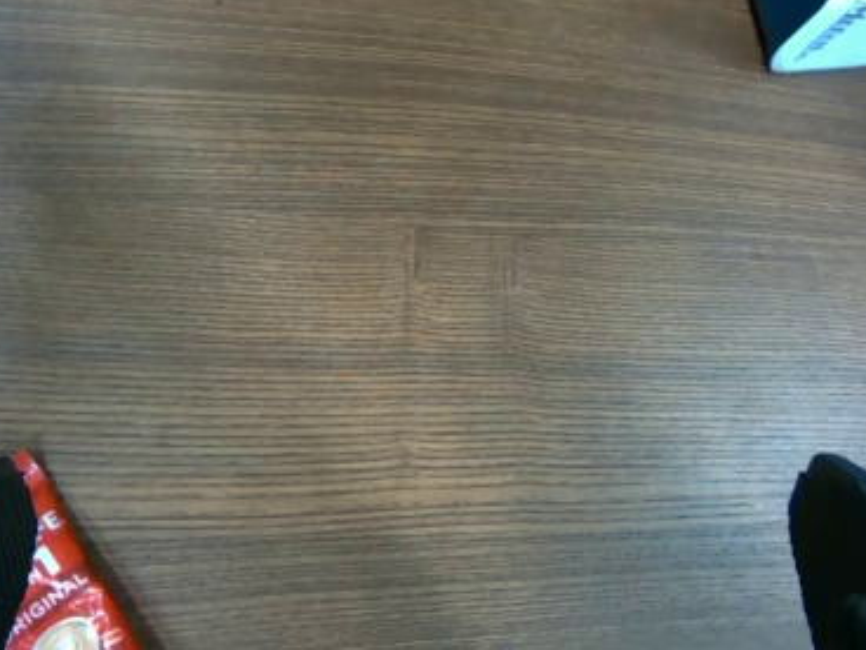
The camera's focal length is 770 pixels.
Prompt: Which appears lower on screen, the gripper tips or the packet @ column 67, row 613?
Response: the packet @ column 67, row 613

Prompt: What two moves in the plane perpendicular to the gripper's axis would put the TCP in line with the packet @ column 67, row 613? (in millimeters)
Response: left 95, then down 113

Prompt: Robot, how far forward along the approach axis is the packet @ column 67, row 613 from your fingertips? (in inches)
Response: 2.7

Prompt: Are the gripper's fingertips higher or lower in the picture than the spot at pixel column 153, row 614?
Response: higher

